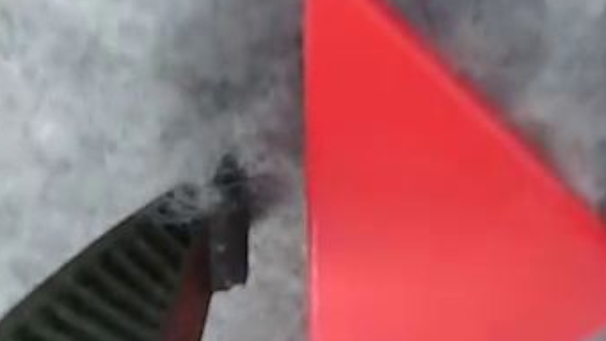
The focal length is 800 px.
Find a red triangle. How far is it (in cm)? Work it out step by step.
Location: (462, 272)
Endpoints: (308, 214), (591, 211)
Size in pixels = sqrt((591 - 308)**2 + (214 - 211)**2) = 283 px
Physical size ~ 3.8 cm
Distance from the camera = focal length * physical size / size in pixels = 800 * 3.8 / 283 = 10.7 cm
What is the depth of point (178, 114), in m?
0.112
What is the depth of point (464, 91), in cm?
10.4
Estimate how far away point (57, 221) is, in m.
0.119
